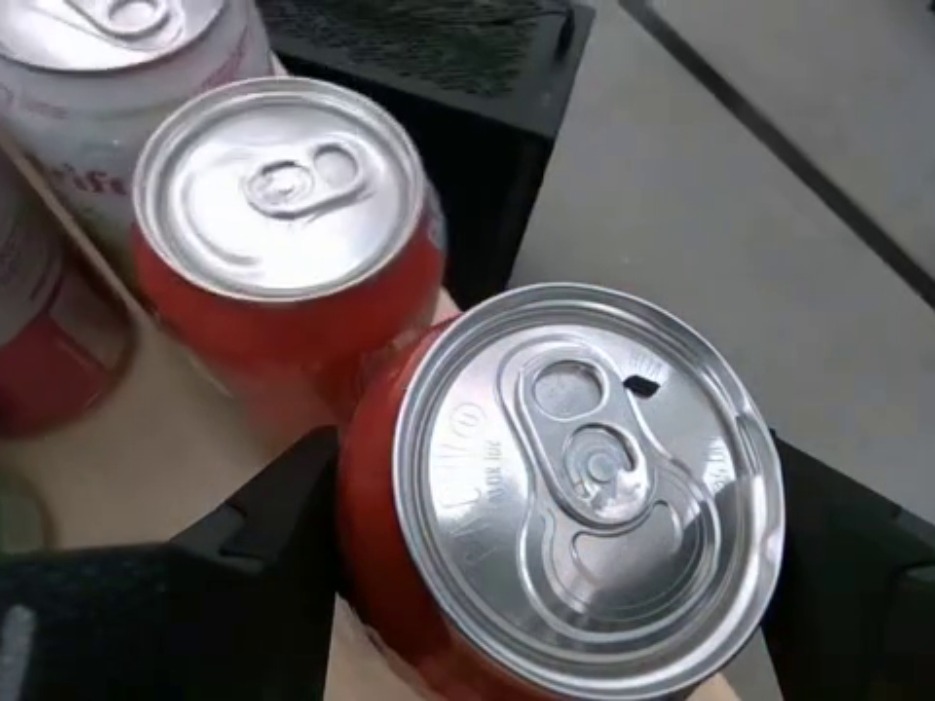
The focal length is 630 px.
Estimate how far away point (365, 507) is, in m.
0.083
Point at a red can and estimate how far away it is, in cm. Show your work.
Location: (289, 246)
Opposite edges: (183, 340), (400, 128)
Span in pixels = sqrt((400 - 183)^2 + (340 - 128)^2) = 303 px
Actual span: about 6.4 cm
Depth = focal length * actual span / span in pixels = 630 * 6.4 / 303 = 13.3 cm
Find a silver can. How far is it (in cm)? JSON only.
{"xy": [84, 67], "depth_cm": 13.4}
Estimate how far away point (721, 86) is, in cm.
164.2
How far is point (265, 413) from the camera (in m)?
0.152
